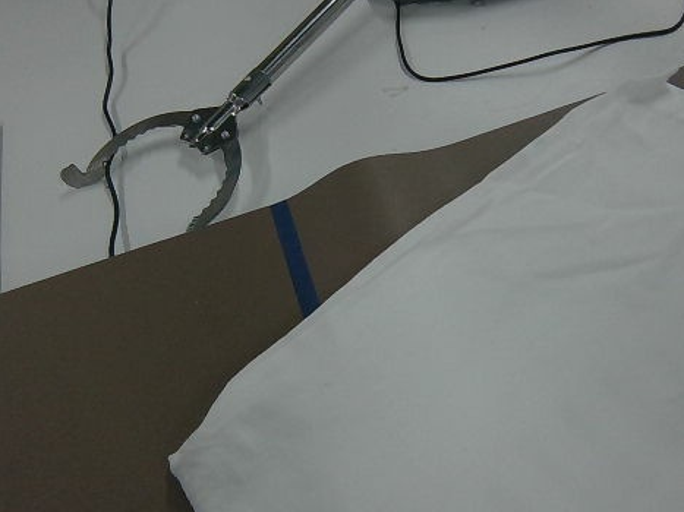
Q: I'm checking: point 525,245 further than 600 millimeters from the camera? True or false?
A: False
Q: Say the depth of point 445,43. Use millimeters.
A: 596
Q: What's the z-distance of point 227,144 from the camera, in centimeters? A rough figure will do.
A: 55
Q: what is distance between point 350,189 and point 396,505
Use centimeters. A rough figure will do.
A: 17
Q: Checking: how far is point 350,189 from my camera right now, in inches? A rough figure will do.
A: 15
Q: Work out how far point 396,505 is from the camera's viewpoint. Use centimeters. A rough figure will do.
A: 27
